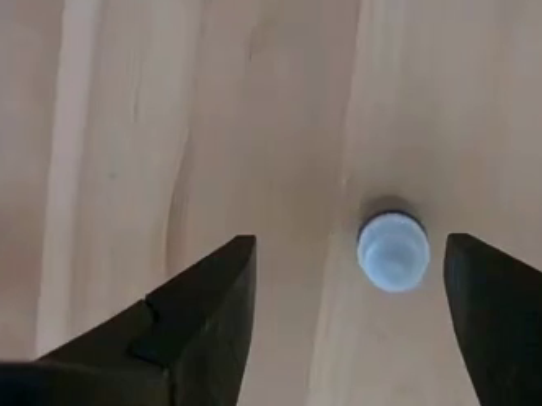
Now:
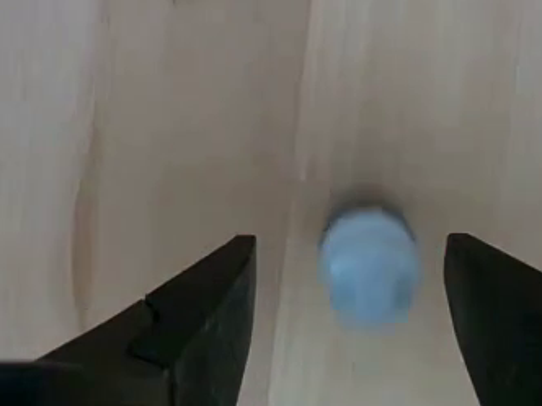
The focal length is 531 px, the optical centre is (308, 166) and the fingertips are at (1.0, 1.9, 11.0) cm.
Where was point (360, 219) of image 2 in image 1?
[386, 218]
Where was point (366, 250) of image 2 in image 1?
[391, 242]
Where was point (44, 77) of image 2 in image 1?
[151, 109]
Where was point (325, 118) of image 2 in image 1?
[362, 142]
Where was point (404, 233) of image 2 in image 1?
[419, 230]
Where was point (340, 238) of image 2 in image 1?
[372, 233]
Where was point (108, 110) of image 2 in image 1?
[198, 134]
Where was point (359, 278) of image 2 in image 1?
[387, 262]
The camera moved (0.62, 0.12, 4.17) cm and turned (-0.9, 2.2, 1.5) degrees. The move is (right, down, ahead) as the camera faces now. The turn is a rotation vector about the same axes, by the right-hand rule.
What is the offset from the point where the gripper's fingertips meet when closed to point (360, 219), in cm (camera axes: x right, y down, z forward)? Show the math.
Same point in image 1: (386, 218)
Lens distortion: small
Corrected for the turn = (386, 218) rotated by (0.9, -2.2, -1.5) degrees = (366, 208)
Disparity in y = 208 − 219 = -11 px
Pixels from centre = 208 − 166 = 42 px
Depth = (focal length × move down − pixels from centre × move ahead) ÷ disparity = (531 × 0.12 − 42 × 4.17) ÷ (-11) = (63.72 − 175.14) ÷ (-11) = -111.42 ÷ (-11) = 10.1 cm
Right of the camera = (x − centre x) × depth ÷ focal length = (360 − 308) × 10.1 ÷ 531 = 1.0 cm
Down from the camera = (y − centre y) × depth ÷ focal length = (219 − 166) × 10.1 ÷ 531 = 1.0 cm
From the fingertips = (right, down, depth) − fingertips = (1.0, 1.0, 10.1) − (1.0, 1.9, 11.0) = (0.0, -0.9, -0.9) cm
If I closed now, would that point be between the fingertips? maybe
